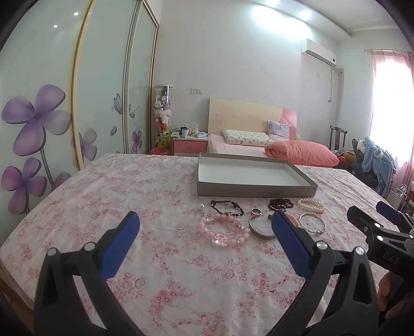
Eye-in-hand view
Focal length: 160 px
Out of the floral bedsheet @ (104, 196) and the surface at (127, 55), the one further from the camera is the surface at (127, 55).
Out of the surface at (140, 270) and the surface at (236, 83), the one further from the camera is the surface at (236, 83).
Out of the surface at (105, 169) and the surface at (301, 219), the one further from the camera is the surface at (105, 169).
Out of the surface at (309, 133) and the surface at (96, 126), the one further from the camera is the surface at (309, 133).
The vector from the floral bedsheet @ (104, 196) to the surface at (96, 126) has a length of 95 cm.
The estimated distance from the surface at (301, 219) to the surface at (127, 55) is 178 cm.
